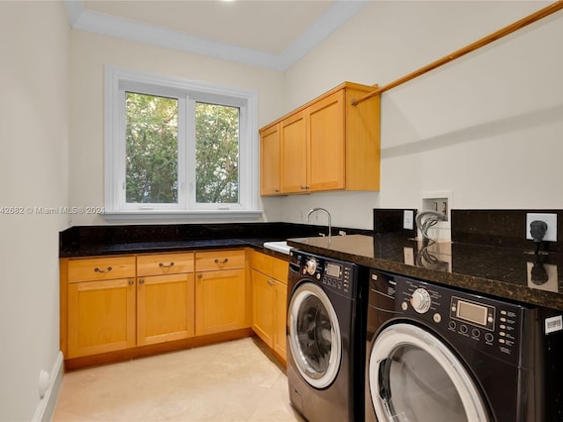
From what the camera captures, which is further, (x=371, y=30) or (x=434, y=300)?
(x=371, y=30)

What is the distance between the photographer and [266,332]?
2.62 meters

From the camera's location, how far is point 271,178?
10.8 ft

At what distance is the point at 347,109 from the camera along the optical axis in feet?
7.21

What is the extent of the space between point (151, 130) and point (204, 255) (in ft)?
4.53

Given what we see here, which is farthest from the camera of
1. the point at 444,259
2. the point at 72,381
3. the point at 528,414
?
the point at 72,381

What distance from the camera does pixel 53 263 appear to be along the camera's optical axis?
2148 millimetres

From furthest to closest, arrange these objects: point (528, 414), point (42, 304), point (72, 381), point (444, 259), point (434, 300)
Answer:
point (72, 381) → point (42, 304) → point (444, 259) → point (434, 300) → point (528, 414)

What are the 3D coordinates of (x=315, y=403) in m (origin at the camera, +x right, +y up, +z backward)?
(0.17, -0.96, -1.67)

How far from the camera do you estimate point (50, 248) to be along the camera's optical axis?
2.05 meters

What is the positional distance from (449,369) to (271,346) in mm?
1743

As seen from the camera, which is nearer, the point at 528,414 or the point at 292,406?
the point at 528,414

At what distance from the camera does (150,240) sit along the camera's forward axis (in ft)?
10.2

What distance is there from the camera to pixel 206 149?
11.4 ft

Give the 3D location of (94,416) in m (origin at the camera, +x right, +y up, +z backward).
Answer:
(-1.06, -1.17, -1.94)

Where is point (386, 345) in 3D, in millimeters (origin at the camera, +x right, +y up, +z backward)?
(384, -492, -1209)

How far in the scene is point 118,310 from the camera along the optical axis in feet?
8.35

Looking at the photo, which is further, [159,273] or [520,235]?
[159,273]

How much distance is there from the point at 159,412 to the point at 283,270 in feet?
3.61

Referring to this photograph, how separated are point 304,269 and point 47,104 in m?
1.69

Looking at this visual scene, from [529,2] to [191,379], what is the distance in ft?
9.30

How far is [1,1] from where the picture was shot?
3.98ft

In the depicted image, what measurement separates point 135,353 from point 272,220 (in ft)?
5.78
